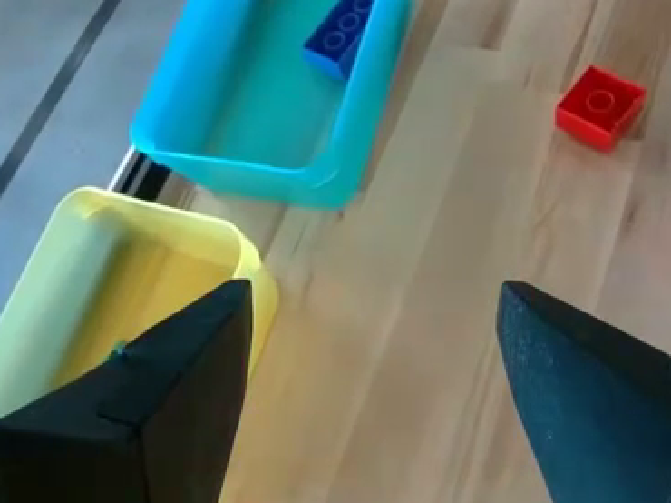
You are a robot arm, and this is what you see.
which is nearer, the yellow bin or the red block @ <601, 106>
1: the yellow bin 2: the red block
2
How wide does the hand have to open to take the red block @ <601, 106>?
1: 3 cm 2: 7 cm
1
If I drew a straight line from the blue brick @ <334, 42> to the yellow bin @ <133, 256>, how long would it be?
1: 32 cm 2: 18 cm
2
